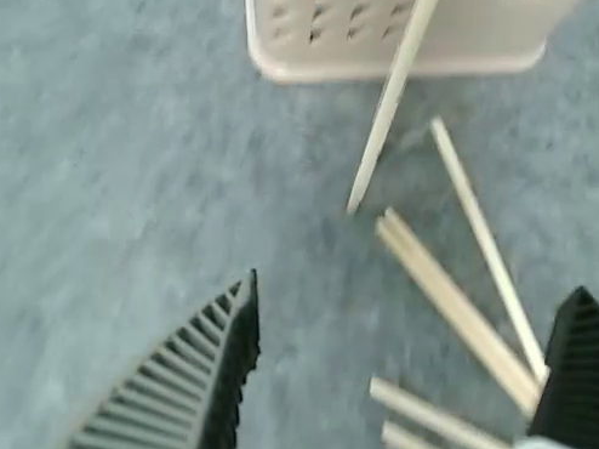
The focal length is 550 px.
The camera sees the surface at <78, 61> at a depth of 246 millimeters.
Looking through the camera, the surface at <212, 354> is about 102 millimeters away.
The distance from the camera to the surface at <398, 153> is 234 millimeters.
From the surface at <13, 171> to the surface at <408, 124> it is 170 millimeters.
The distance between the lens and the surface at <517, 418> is 215 millimeters.
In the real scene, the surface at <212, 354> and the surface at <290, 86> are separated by 162 millimeters, point to point.
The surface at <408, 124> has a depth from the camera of 236 millimeters.
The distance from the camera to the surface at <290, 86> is 240 millimeters.
